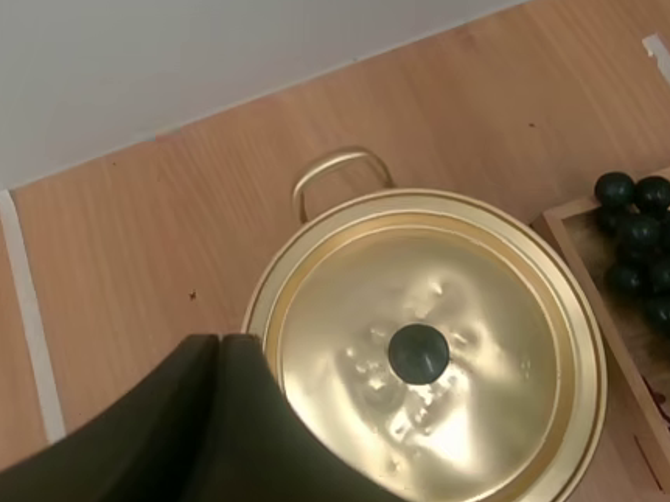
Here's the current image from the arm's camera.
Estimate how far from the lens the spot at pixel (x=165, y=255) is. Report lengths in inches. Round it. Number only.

15

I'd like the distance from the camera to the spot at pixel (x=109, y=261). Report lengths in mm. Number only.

392

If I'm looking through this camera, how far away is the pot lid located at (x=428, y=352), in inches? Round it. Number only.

11

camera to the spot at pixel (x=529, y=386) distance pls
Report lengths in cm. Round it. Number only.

29

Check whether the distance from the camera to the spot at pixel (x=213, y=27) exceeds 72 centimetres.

No.

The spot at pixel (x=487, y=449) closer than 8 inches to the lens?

No.

